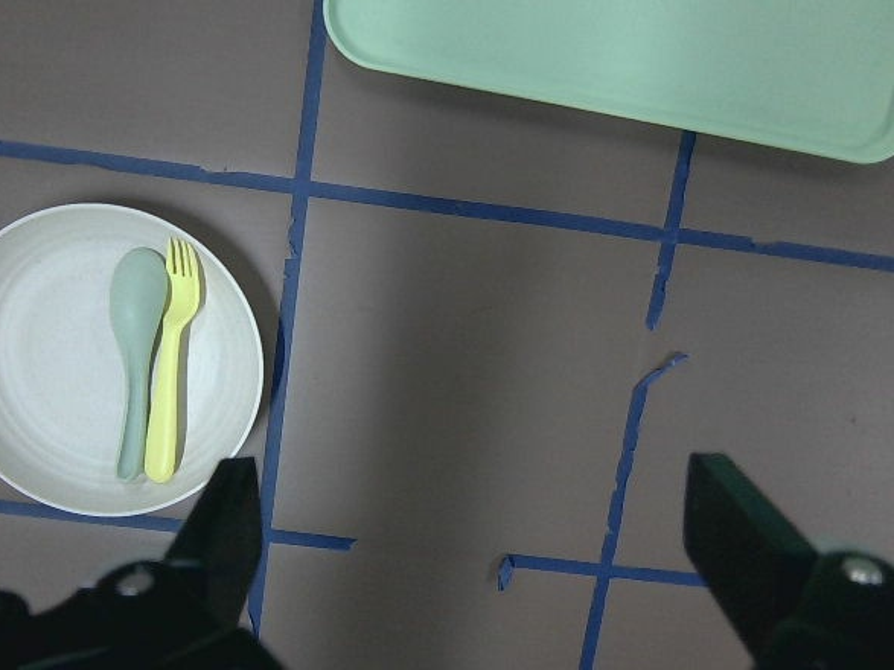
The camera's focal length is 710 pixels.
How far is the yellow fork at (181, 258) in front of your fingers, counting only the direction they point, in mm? Something like 283 mm.
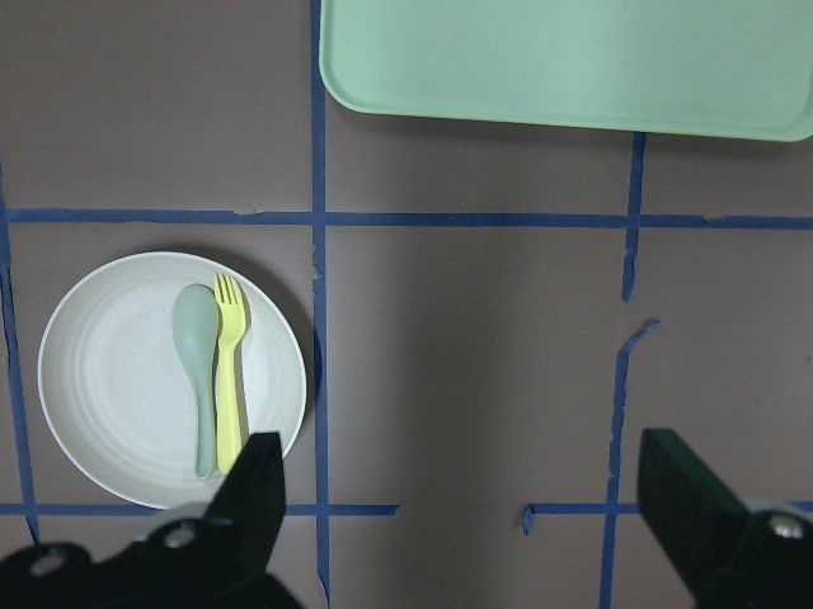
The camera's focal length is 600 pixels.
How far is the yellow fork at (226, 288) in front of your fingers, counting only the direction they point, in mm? Something like 280 mm.
